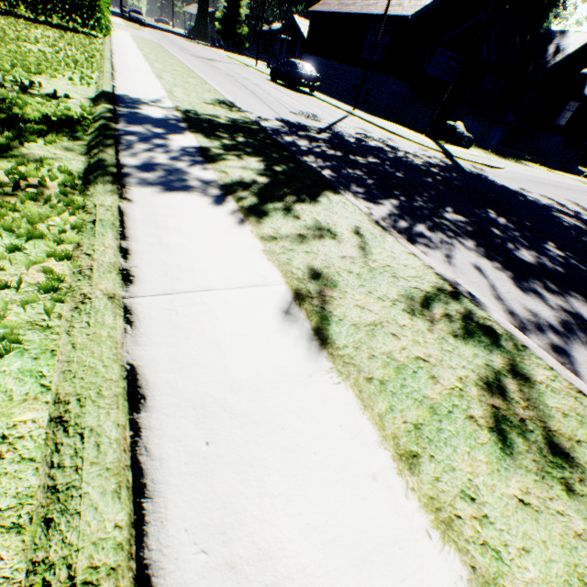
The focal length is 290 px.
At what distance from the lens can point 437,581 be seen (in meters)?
1.17

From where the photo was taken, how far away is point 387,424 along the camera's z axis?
65.5 inches

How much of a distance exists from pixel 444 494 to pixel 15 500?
184 cm

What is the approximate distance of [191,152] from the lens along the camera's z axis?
446cm

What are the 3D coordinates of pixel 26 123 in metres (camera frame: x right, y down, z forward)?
(-3.50, -2.23, 3.84)

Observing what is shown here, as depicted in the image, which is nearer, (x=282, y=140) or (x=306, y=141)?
(x=282, y=140)

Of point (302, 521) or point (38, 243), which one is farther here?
point (38, 243)

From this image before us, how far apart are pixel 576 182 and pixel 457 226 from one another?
23.1 meters

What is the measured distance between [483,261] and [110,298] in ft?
15.4

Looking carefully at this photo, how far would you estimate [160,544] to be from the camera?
105cm

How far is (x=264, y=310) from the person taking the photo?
215 centimetres

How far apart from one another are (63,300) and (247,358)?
122 cm

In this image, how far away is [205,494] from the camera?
3.94ft

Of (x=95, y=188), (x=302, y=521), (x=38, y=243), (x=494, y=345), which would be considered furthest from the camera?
(x=95, y=188)

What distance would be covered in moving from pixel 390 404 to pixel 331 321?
709mm

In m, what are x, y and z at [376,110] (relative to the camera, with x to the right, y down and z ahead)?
(6.88, -15.18, 24.34)

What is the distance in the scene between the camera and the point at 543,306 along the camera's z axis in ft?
12.0

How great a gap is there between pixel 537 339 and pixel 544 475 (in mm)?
1825

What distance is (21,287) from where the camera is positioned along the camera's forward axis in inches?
74.0

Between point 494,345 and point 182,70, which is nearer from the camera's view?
point 494,345

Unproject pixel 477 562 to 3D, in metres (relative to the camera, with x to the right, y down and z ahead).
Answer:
(0.78, 1.15, 1.25)

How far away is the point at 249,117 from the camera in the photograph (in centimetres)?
785

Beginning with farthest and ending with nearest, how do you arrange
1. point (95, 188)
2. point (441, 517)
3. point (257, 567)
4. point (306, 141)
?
point (306, 141) → point (95, 188) → point (441, 517) → point (257, 567)
